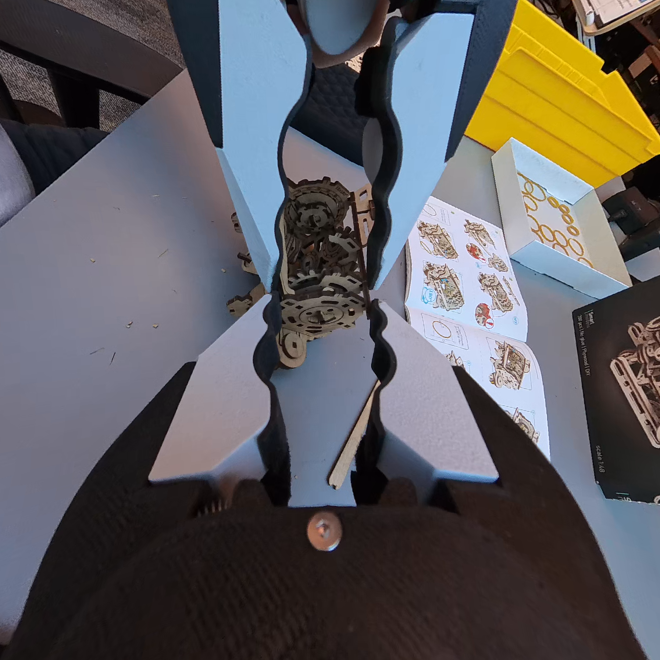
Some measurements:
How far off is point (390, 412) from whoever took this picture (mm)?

77 mm

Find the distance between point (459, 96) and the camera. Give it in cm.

10.0 cm

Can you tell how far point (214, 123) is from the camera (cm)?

9.3 cm

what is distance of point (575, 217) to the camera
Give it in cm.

45.2 cm

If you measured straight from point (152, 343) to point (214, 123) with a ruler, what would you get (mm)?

125 mm

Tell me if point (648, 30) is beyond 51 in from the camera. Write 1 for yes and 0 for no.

1

